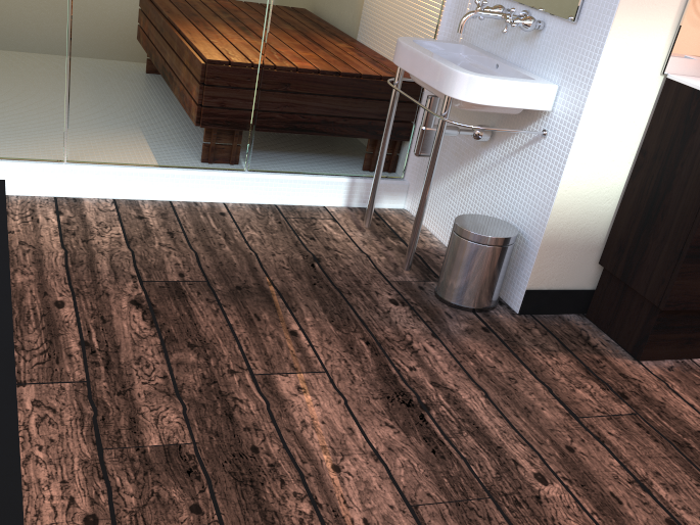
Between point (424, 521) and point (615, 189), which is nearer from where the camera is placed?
point (424, 521)

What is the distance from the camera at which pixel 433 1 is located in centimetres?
357

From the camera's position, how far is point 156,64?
131 inches

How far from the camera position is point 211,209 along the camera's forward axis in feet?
11.6

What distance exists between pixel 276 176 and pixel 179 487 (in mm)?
1917

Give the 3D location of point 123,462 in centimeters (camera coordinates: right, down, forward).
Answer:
(-50, 44, 200)

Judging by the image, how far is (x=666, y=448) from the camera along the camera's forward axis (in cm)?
242

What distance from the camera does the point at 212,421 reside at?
2197mm

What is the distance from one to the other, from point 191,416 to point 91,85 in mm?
1579

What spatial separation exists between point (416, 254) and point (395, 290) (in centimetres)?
38

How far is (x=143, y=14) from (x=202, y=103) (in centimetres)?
38

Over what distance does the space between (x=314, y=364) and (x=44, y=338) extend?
73 centimetres

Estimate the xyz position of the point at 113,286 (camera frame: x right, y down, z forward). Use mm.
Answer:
(-725, 75, 2789)

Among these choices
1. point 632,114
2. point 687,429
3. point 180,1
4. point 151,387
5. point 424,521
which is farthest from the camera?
point 180,1

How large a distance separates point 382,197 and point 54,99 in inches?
53.7

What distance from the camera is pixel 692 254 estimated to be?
2.69 m

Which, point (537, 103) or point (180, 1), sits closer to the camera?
point (537, 103)

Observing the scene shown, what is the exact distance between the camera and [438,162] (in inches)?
144

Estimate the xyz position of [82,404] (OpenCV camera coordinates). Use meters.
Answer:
(-0.64, 0.34, 2.17)

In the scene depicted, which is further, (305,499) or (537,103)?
(537,103)

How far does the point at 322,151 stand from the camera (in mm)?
3707

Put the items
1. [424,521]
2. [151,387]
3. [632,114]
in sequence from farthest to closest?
[632,114] > [151,387] > [424,521]

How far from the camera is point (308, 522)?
191 cm
